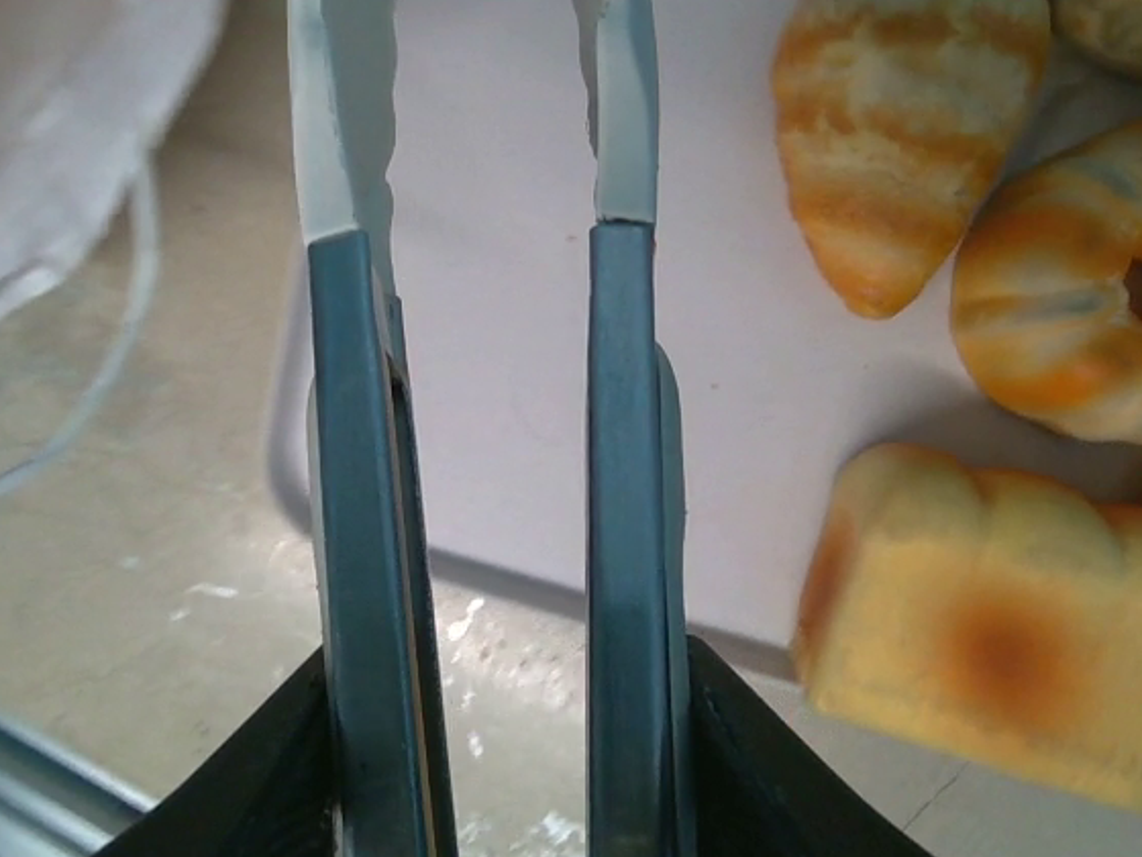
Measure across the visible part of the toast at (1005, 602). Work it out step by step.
True span ~ 7.8 cm
Edge pixels: (961, 755), (1043, 477)
Span in the image = sqrt((1043 - 961)**2 + (755 - 477)**2) = 290 px
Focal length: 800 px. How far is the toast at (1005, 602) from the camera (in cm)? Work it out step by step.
Depth = focal length * true span / span in the image = 800 * 7.8 / 290 = 21.5 cm
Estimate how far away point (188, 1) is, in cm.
21.4
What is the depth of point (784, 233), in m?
0.26
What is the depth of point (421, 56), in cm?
27.5
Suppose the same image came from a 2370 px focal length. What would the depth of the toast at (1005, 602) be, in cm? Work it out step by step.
Depth = focal length * true span / span in the image = 2370 * 7.8 / 290 = 63.7 cm
